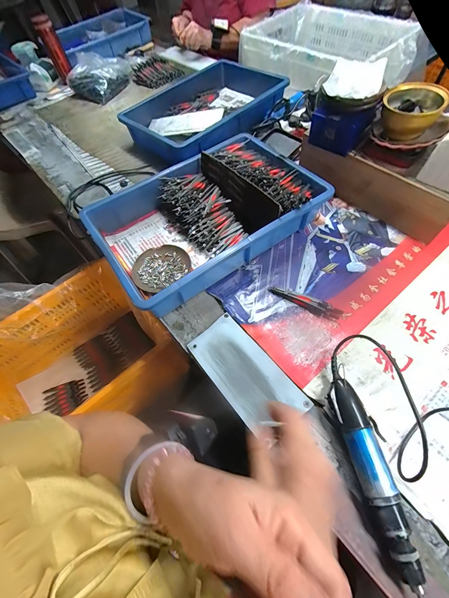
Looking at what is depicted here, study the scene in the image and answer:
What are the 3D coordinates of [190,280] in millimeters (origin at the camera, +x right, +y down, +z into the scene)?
(-55, -30, 420)

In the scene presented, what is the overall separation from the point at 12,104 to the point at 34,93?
9.6cm

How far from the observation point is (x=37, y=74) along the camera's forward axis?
1075 millimetres

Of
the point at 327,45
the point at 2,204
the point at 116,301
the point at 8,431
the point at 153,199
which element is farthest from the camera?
the point at 2,204

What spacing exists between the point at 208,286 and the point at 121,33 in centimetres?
148.0

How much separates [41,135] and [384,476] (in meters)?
1.216

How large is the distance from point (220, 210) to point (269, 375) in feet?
1.165

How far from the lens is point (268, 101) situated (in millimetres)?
741

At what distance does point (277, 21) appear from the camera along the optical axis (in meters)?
0.981

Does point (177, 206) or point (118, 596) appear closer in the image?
point (118, 596)

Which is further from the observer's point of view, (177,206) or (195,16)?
(195,16)

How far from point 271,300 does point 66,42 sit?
1620 millimetres

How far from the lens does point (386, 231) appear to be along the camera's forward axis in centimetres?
54.6

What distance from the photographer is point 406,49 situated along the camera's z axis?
80.8 centimetres

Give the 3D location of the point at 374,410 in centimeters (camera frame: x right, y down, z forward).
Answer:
(21.9, 16.3, 37.7)

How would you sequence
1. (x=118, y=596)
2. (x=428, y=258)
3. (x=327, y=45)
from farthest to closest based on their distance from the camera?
(x=327, y=45) → (x=428, y=258) → (x=118, y=596)

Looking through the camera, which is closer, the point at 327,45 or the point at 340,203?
the point at 340,203

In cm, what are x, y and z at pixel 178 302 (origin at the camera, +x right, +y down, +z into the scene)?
(-8.4, 0.6, 46.6)

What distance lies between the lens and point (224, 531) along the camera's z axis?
15.1 cm

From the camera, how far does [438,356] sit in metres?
0.410

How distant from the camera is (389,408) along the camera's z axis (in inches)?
14.79

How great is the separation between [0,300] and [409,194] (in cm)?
93.5

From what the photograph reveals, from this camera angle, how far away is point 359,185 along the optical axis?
551mm
